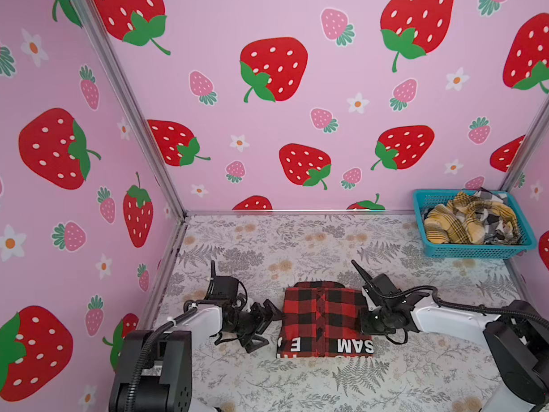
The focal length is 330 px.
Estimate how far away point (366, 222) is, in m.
1.207
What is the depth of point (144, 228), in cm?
103.7
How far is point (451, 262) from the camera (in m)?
1.092
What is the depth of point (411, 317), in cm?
66.2
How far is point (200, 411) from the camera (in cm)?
59.5
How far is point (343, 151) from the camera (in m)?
1.078
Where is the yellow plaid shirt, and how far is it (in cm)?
(458, 221), 105.9 cm
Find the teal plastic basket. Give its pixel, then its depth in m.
(454, 224), 1.058 m
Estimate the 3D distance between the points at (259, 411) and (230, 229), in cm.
62.9
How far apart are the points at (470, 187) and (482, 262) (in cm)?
28.5
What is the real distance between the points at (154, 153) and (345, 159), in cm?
61.4
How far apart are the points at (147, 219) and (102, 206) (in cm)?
22.6
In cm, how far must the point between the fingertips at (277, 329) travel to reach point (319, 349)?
13.2
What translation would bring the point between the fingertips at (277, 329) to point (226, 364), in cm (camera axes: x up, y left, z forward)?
-8.7, 13.3, -2.5
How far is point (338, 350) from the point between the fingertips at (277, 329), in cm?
17.9
